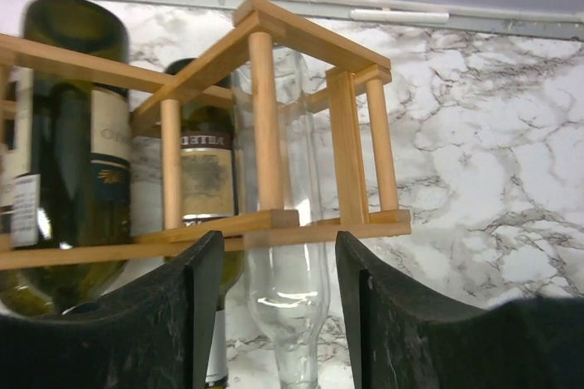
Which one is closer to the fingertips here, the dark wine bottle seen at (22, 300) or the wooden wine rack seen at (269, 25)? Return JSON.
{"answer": "wooden wine rack"}

